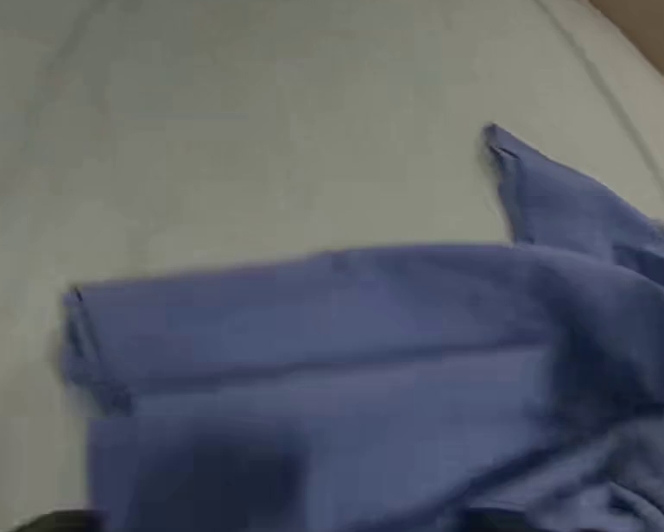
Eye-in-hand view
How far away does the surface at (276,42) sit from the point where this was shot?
29.9 cm.

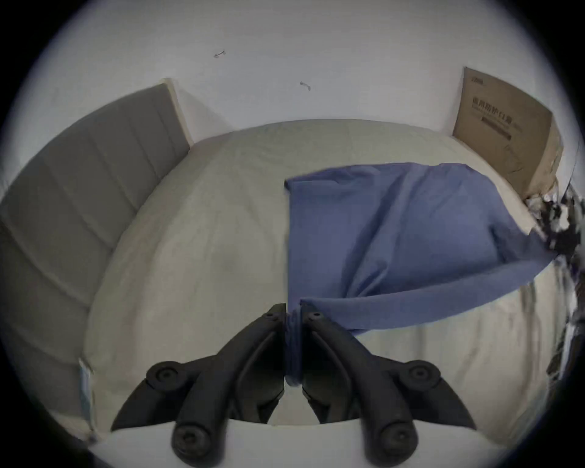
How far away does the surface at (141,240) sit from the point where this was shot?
29.6 cm.

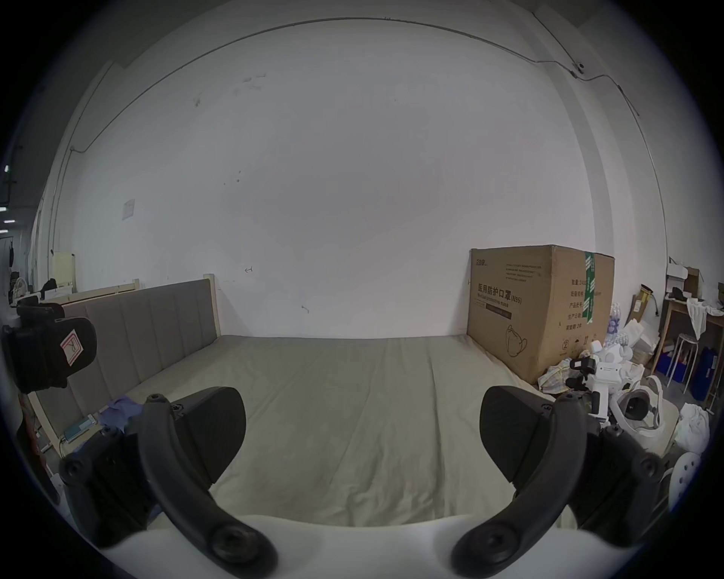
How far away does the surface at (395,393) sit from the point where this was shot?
61.9 cm.

